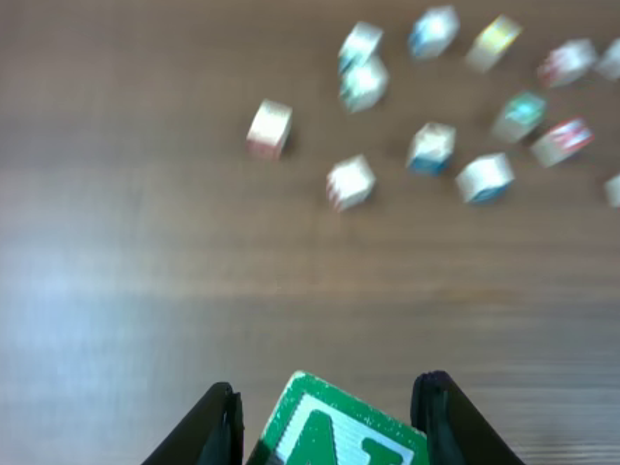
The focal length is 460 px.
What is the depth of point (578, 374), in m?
0.41
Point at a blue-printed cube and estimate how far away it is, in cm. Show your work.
Location: (433, 140)
Endpoints: (411, 144), (451, 153)
Apparent span = sqrt((451 - 411)^2 + (153 - 144)^2) = 41 px
Physical span ≈ 3.9 cm
Depth = focal length * physical span / apparent span = 460 * 3.9 / 41 = 43.8 cm
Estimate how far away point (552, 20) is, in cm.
54.5
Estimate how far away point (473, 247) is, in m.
0.44
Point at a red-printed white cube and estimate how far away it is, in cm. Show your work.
Location: (268, 133)
Endpoints: (252, 123), (287, 137)
Apparent span = sqrt((287 - 252)^2 + (137 - 123)^2) = 38 px
Physical span ≈ 3.5 cm
Depth = focal length * physical span / apparent span = 460 * 3.5 / 38 = 42.4 cm
